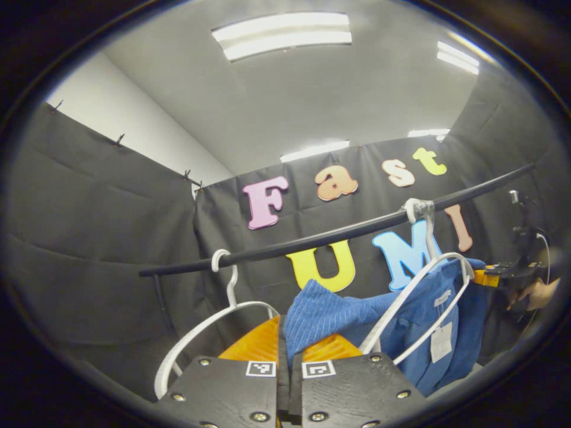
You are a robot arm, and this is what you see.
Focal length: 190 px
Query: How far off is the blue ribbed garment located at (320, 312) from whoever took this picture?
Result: 10.7 cm.
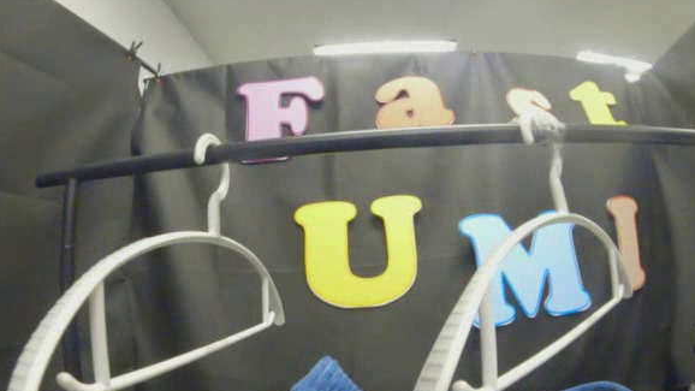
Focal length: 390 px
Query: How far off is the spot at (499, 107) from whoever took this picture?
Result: 121.0 cm.
